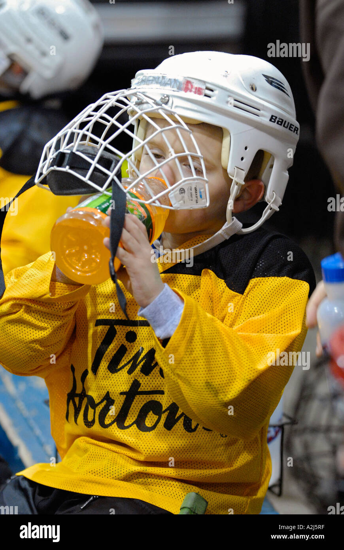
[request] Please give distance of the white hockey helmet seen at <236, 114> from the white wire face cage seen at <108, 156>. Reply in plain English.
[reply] Between the white hockey helmet seen at <236, 114> and the white wire face cage seen at <108, 156>, the distance is 20.1cm.
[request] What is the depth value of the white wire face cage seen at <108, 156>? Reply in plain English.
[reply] The camera is separated from the white wire face cage seen at <108, 156> by 111.9cm.
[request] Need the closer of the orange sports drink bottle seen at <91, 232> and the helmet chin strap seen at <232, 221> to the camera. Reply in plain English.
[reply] Between the orange sports drink bottle seen at <91, 232> and the helmet chin strap seen at <232, 221>, the one that comes first in depth is the orange sports drink bottle.
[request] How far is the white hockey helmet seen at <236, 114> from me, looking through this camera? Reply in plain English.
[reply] The z-distance from the camera to the white hockey helmet seen at <236, 114> is 121.5cm.
